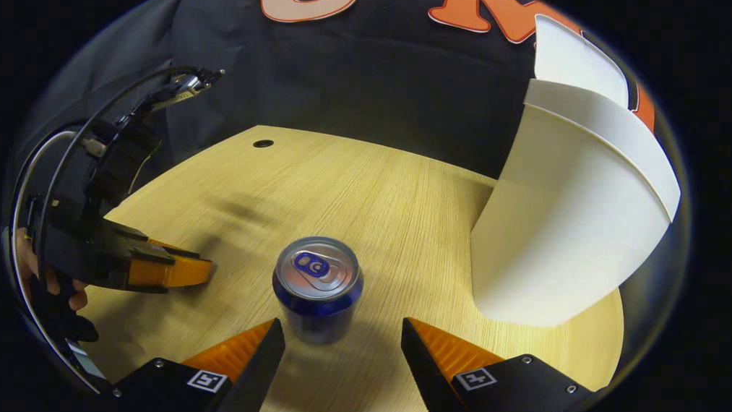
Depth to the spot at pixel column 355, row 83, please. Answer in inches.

Looks like 18 in.

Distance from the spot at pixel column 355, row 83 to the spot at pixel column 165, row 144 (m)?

~0.51 m

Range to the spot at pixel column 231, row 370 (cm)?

It's about 7 cm away.

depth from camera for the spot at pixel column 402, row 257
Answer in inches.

The depth is 11 in.

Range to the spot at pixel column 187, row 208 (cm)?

The depth is 30 cm.

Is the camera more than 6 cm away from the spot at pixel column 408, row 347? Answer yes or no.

Yes.

